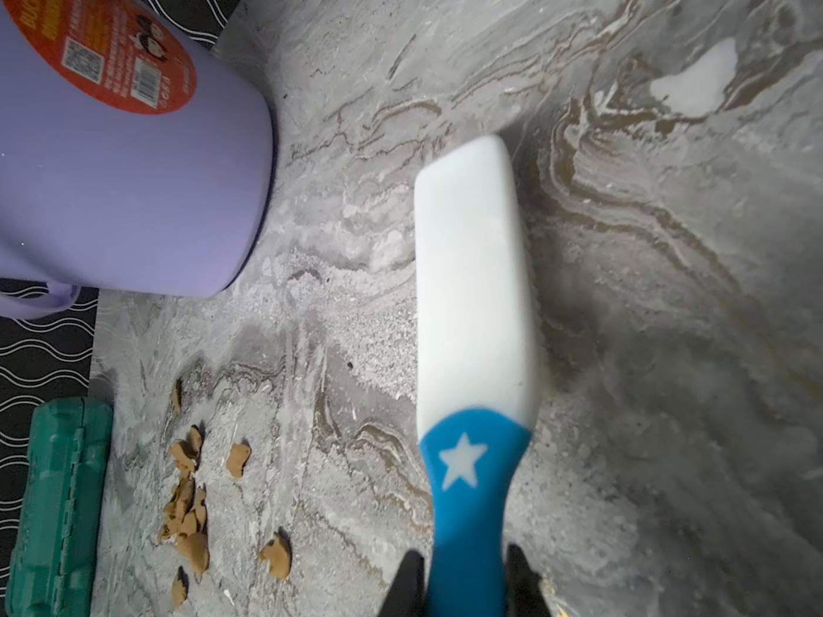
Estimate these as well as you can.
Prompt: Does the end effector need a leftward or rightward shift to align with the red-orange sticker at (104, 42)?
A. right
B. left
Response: B. left

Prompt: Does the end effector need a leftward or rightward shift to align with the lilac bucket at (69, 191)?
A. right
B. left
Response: B. left

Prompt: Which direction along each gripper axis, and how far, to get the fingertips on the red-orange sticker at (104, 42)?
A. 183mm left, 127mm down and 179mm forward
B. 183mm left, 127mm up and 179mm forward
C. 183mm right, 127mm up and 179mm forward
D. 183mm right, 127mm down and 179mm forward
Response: B. 183mm left, 127mm up and 179mm forward

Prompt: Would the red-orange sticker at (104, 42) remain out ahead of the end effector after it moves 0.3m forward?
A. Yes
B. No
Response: B. No

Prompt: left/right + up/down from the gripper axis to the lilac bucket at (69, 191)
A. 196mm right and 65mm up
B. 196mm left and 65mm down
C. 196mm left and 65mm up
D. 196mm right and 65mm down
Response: C. 196mm left and 65mm up

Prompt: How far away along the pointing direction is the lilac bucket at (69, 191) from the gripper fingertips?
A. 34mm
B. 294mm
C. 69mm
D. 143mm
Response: D. 143mm

